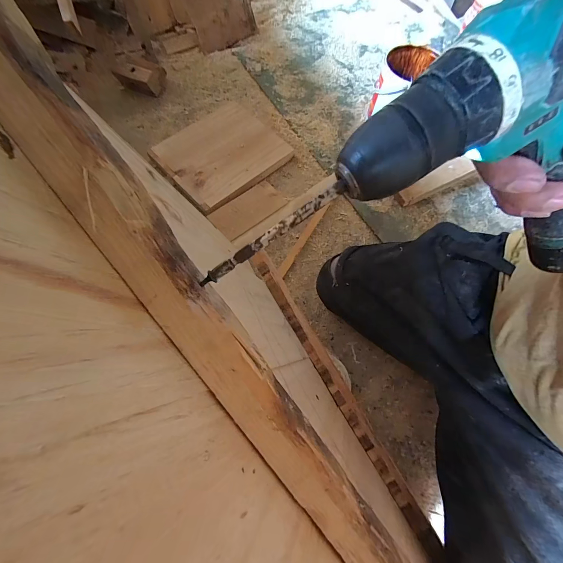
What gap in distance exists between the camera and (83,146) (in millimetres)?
118

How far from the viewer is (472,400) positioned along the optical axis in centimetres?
42.0

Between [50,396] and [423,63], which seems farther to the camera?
[423,63]

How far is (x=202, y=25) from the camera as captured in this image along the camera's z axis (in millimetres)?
1113

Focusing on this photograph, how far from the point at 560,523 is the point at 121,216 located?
0.54 meters

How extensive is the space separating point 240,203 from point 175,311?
0.66m

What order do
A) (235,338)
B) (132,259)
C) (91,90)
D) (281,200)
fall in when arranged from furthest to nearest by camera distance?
(91,90) > (281,200) > (235,338) > (132,259)

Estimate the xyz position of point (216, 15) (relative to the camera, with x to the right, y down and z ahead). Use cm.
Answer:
(-25.2, -102.7, 108.9)

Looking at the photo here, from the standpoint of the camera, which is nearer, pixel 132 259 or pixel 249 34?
pixel 132 259

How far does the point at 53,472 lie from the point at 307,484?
0.13 m

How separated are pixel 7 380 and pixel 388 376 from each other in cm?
67.7

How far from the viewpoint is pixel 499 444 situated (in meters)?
0.39

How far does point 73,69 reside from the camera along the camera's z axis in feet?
3.27

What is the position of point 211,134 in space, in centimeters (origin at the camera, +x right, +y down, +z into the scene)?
(-21.1, -44.3, 85.0)

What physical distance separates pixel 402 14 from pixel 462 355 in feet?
4.85

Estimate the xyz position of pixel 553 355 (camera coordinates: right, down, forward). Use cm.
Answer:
(27.4, 7.5, 28.5)

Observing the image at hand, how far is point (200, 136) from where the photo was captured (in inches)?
33.41

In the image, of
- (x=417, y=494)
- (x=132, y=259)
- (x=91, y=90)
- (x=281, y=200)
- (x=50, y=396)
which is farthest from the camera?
(x=91, y=90)

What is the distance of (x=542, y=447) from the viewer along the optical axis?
35.9 centimetres

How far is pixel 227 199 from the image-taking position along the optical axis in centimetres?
78.6

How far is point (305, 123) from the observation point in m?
0.93

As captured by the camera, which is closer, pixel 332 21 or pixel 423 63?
pixel 423 63
